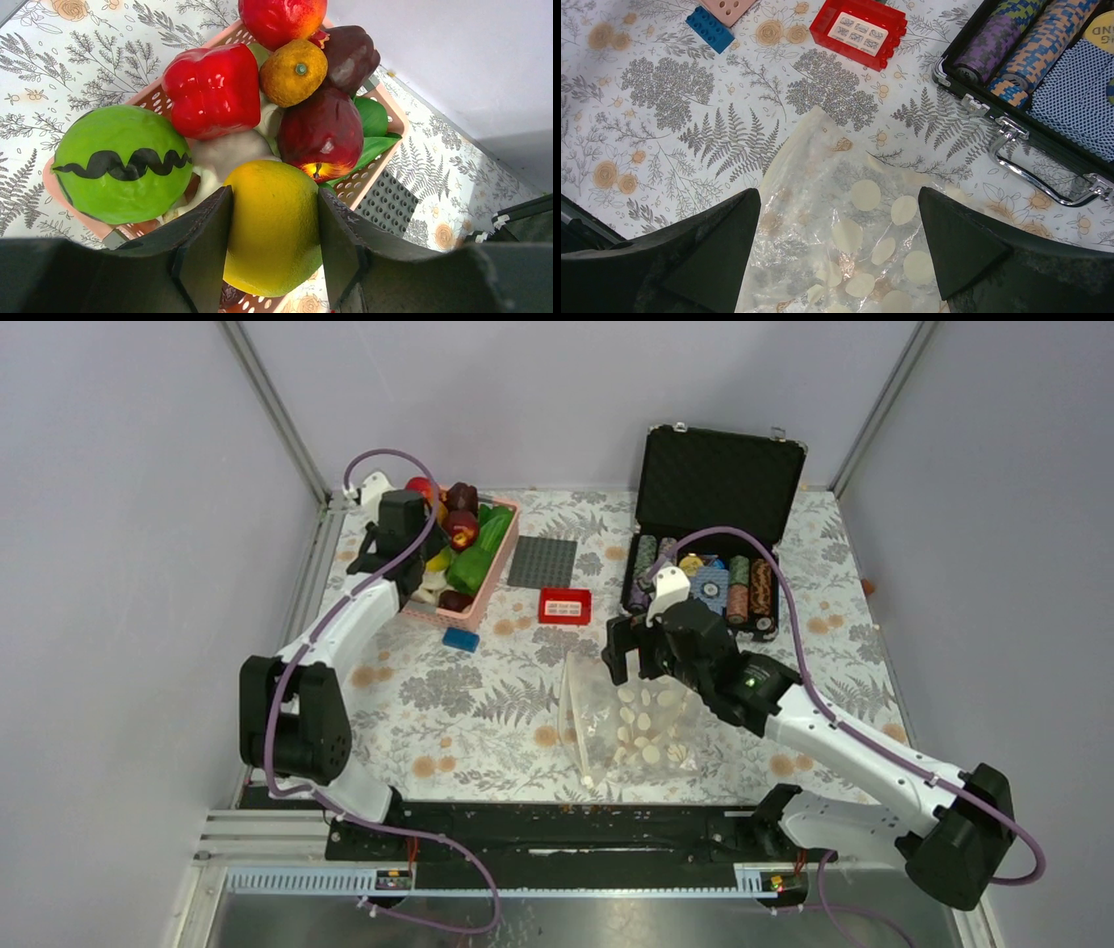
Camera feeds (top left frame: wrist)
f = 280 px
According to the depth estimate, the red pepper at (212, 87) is 7.1 inches from the camera.
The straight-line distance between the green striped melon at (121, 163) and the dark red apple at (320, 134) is 5.3 inches.
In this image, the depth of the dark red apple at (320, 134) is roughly 8.3 inches.
